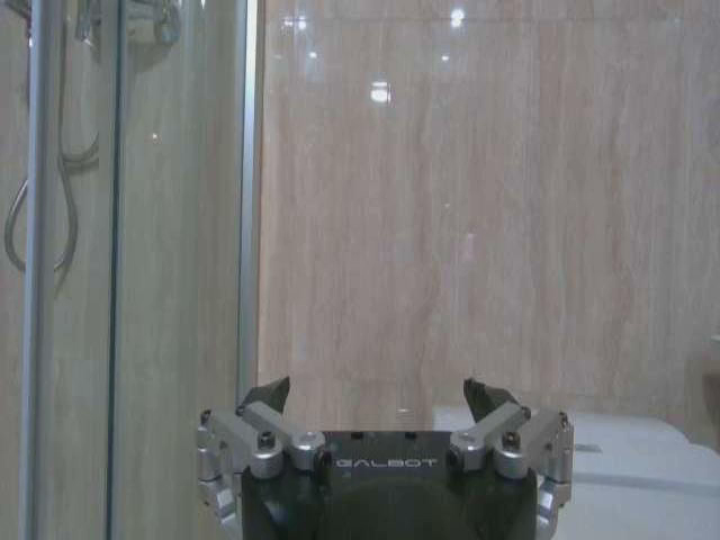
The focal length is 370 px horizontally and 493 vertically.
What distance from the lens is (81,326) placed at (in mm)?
403

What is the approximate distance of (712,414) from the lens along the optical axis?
0.68 meters

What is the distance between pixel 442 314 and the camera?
0.73 m

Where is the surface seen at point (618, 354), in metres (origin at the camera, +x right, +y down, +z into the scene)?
(0.505, 0.117, 0.705)

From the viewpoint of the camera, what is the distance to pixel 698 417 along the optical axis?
680mm

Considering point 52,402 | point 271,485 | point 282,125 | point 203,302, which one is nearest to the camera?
point 271,485

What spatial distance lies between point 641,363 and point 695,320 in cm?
12.0

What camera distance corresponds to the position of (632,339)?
706 millimetres

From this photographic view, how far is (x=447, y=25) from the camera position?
0.78 meters

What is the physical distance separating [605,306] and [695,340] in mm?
167

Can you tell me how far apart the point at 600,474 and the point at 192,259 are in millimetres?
654

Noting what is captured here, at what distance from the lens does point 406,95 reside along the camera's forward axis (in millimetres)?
780

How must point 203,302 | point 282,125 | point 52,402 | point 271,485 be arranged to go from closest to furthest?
point 271,485, point 52,402, point 203,302, point 282,125

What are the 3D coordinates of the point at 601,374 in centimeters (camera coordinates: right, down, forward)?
(46.9, 14.4, 70.2)

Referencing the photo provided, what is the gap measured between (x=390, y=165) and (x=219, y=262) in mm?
377

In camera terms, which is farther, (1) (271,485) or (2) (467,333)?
(2) (467,333)

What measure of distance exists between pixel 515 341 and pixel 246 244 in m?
0.57

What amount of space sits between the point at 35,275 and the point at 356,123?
1.908ft

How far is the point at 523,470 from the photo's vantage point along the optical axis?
0.12m

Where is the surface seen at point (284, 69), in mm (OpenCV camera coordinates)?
(-169, -341, 802)

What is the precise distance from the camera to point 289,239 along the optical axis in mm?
768

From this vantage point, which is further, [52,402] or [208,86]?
[208,86]

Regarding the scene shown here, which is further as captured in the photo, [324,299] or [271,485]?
[324,299]
